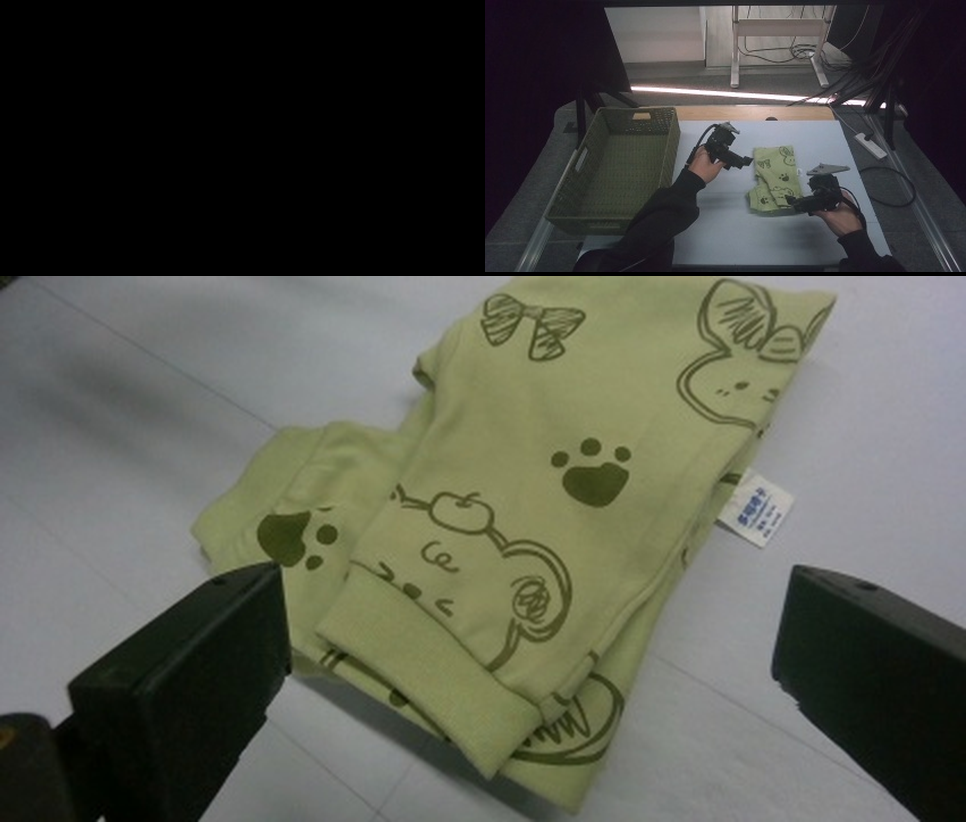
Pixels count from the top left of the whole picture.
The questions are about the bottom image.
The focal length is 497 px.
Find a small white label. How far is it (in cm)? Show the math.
Position in the image: (759, 510)
Edges: (732, 494), (779, 524)
Size in pixels = sqrt((779 - 732)^2 + (524 - 494)^2) = 56 px
Actual size ≈ 2.1 cm
Distance = focal length * actual size / size in pixels = 497 * 2.1 / 56 = 18.6 cm
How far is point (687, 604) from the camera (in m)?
0.18
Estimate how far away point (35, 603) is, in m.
0.20
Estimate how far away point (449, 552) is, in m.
0.15
